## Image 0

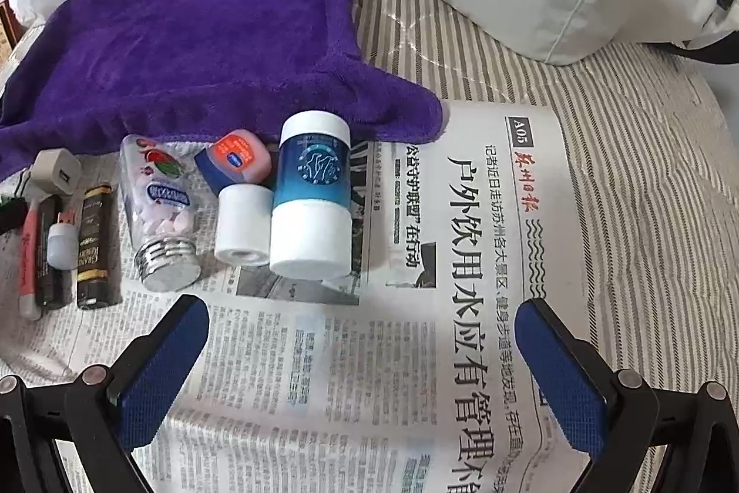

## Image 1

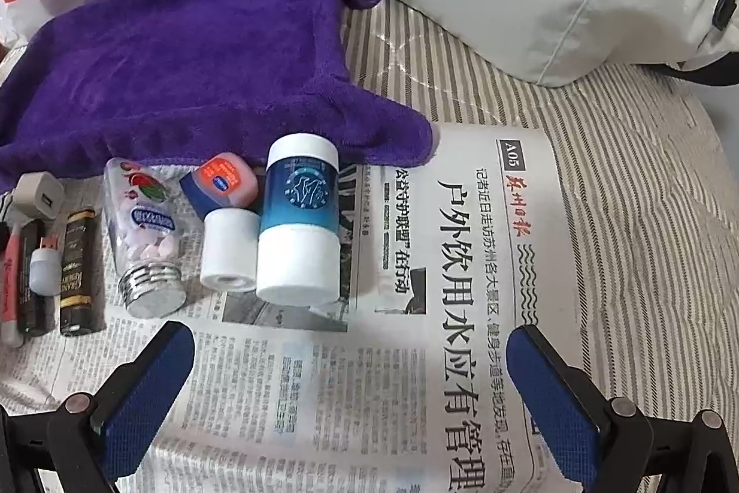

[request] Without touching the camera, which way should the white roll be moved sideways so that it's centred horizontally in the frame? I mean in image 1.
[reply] Right.
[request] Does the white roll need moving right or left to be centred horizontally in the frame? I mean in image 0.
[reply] Right.
